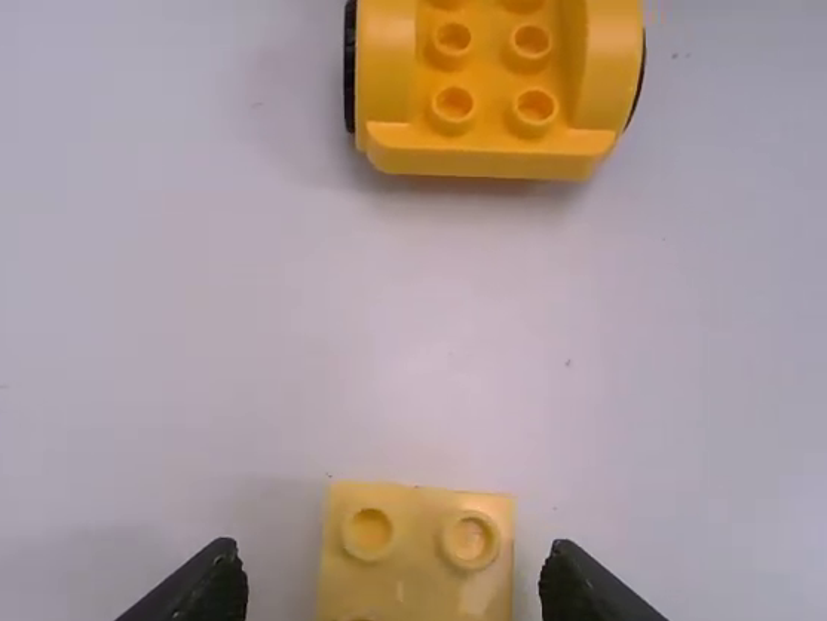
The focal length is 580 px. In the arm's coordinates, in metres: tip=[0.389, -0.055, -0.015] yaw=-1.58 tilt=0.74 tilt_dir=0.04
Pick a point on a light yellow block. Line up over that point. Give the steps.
Light yellow block: at (413, 597)
Spot straight below the gripper: (391, 572)
Gap right in the picture ≈ 0.004 m
Gap up in the picture ≈ -0.003 m
Picture right, in the arm's axes = (cos(yaw), sin(yaw)) = (cos(-1.58), sin(-1.58)) = (-0.009, -1.000)
Picture up, in the arm's axes = (-sin(yaw), cos(yaw)) = (1.000, -0.009)
Move = gap right * picture right + gap up * picture up = 0.004 * (-0.009, -1.000) + (-0.003) * (1.000, -0.009) = (-0.003, -0.004) m
New position = tip + move = (0.389, -0.055) + (-0.003, -0.004) = (0.386, -0.059) m
Length of the move = sqrt((-0.003)^2 + (-0.004)^2) = 0.005 m
Already lined up (within 0.02 m)? 0.005 < 0.02, so yes
